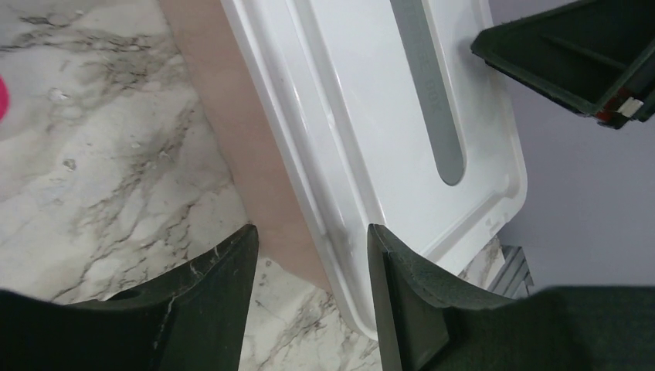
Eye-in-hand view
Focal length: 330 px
Prompt: How far into the scene is the spot at (636, 142), counting from the camera?
A. 64.8 cm B. 40.6 cm C. 103.3 cm
Response: B.

Prompt: the depth at the spot at (549, 63)?
A. 4.0 cm B. 19.0 cm C. 8.7 cm
Response: B.

Prompt: Give me the depth of the spot at (32, 23).
A. 20.9 cm B. 12.2 cm
Response: A.

Prompt: is the camera less than 31 cm away from the spot at (241, 44)
A. No B. Yes
Response: B.

Prompt: Which is at less depth: the spot at (310, 62) or the spot at (208, 116)?
A. the spot at (208, 116) B. the spot at (310, 62)
Response: B.

Prompt: Depth reading at the spot at (198, 320)?
A. 15.5 cm B. 31.1 cm C. 62.6 cm D. 7.7 cm
Response: D.

